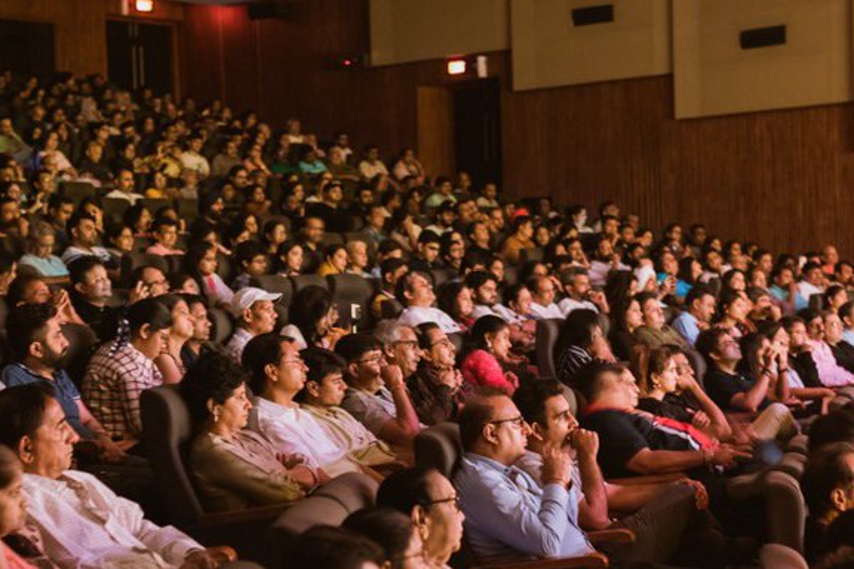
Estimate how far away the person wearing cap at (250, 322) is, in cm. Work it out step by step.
Opposite edges: (239, 289), (239, 359)
True span ≈ 26.2 cm
Apparent span = 359 − 289 = 70 px
Focal length ≈ 1410 px
Distance from the camera = focal length × true span / apparent span = 1410 × 26.2 / 70 = 527.7 cm
